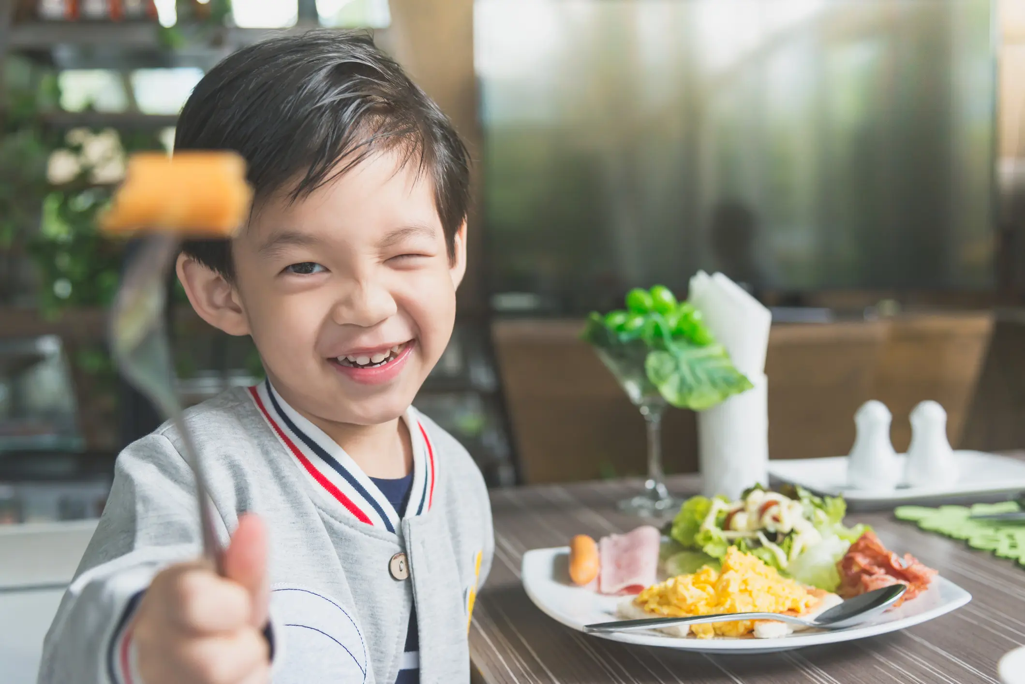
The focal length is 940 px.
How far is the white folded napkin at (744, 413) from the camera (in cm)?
106.3
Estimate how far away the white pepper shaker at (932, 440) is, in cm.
110.3
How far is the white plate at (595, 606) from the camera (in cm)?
71.5
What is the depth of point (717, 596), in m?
0.688
